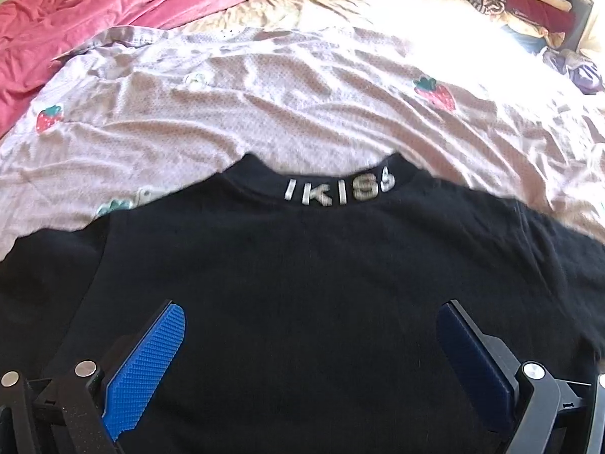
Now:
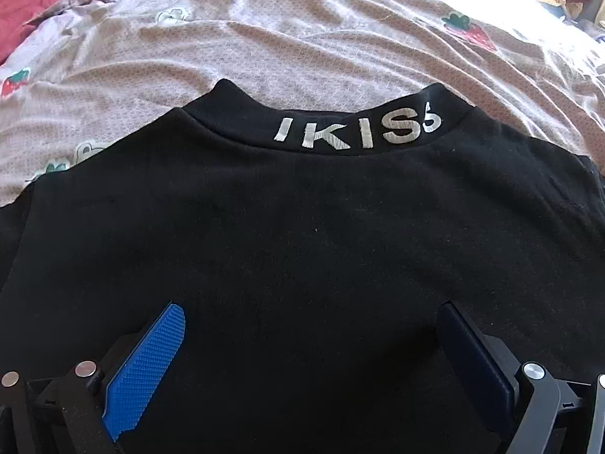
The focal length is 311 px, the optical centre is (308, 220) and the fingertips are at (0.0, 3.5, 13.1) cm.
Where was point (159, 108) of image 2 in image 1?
[199, 165]
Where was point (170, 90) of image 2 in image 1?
[205, 150]
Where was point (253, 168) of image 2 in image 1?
[272, 213]
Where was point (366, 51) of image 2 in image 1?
[348, 120]
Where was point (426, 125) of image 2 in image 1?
[383, 184]
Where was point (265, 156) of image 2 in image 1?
[279, 207]
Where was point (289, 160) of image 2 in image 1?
[294, 210]
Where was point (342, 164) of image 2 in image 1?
[326, 212]
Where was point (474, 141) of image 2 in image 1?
[417, 193]
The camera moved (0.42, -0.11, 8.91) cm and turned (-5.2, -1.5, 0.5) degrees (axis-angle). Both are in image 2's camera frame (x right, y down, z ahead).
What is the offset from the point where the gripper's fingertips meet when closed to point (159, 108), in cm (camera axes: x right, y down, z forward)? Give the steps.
Same point in image 1: (199, 165)
Lens distortion: too large to triangulate
Depth by eye ~ 17.8 cm
Right of the camera ~ -9.8 cm
Down from the camera ~ -7.3 cm
From the fingertips = (right, down, depth) - fingertips = (-9.8, -7.3, 17.8) - (0.0, 3.5, 13.1) = (-9.8, -10.8, 4.7) cm
Between the fingers? no
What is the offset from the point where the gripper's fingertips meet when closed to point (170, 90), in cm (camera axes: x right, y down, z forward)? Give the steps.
Same point in image 1: (205, 150)
Lens distortion: too large to triangulate
Depth by eye ~ 18.6 cm
Right of the camera ~ -9.5 cm
Down from the camera ~ -9.0 cm
From the fingertips = (right, down, depth) - fingertips = (-9.5, -9.0, 18.6) - (0.0, 3.5, 13.1) = (-9.5, -12.5, 5.5) cm
Between the fingers? no
